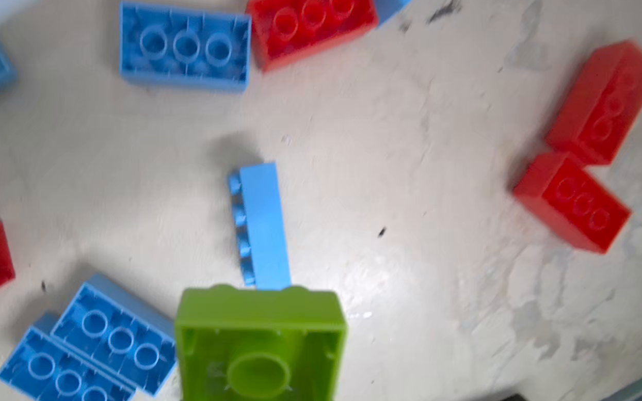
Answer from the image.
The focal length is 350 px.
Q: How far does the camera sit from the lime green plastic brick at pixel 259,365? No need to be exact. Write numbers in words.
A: Seven centimetres.
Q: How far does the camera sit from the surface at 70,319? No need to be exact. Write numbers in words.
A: Sixteen centimetres.
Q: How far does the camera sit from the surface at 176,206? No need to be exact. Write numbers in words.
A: Nineteen centimetres.
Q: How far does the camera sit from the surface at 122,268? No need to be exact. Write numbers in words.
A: Eighteen centimetres.
